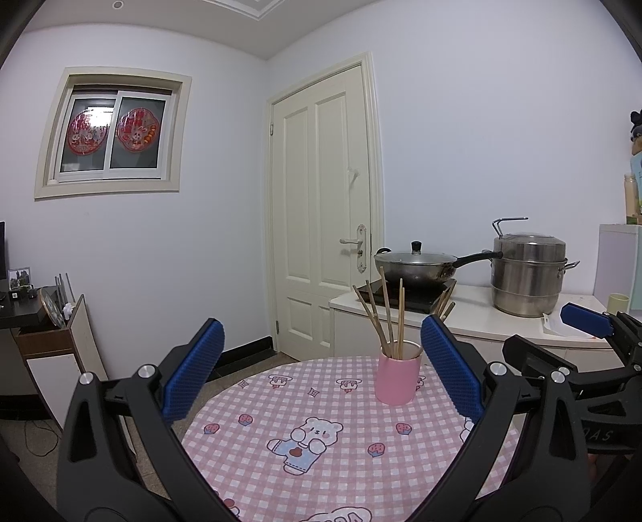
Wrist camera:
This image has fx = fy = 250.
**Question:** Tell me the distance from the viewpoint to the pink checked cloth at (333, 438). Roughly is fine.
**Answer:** Approx. 31 centimetres

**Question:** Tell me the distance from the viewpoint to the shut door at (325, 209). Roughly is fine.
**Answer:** Approx. 147 centimetres

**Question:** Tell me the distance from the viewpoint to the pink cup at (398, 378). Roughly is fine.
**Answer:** Approx. 38 centimetres

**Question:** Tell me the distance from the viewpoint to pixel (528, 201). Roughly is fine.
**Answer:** Approx. 75 centimetres

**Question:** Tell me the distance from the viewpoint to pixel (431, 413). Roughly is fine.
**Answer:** Approx. 34 centimetres

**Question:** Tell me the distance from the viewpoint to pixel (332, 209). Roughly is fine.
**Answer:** Approx. 143 centimetres

